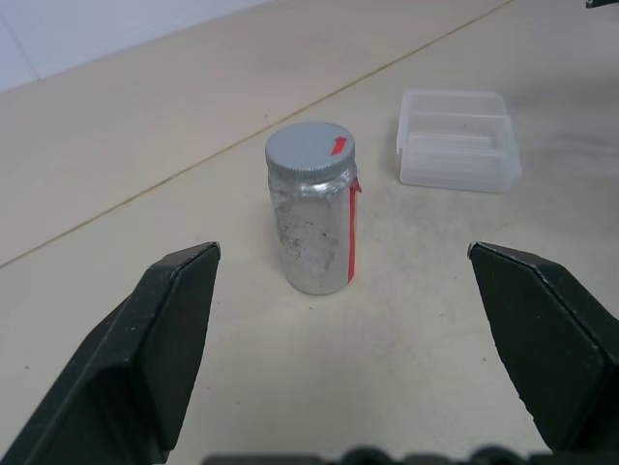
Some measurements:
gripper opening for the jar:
48 millimeters.
